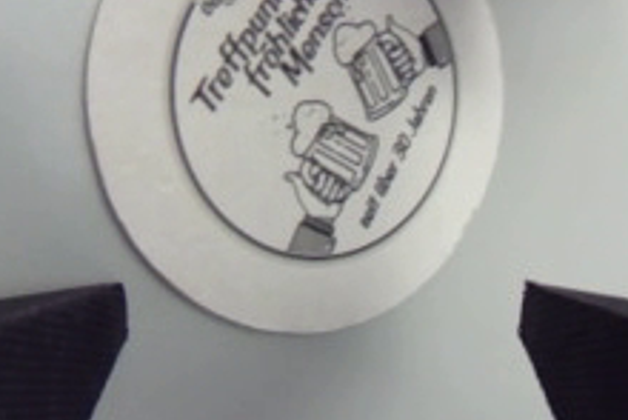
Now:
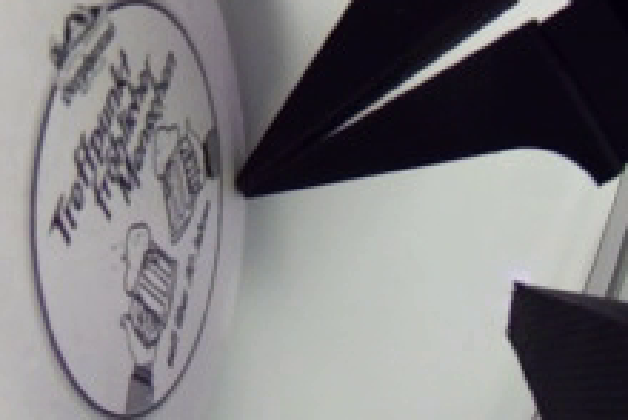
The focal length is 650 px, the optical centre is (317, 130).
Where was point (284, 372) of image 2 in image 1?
[567, 228]
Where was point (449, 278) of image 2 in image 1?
out of view
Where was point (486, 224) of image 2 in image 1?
out of view
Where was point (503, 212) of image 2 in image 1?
out of view
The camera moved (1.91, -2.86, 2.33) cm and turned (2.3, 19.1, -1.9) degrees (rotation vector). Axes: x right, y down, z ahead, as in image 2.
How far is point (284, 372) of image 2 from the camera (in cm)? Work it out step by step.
Match in image 1: (567, 228)
Lens distortion: too large to triangulate
Estimated depth ≈ 17.0 cm
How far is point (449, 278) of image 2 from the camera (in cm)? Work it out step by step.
Match in image 1: out of view, so can't triangulate
Estimated depth ≈ 23.7 cm
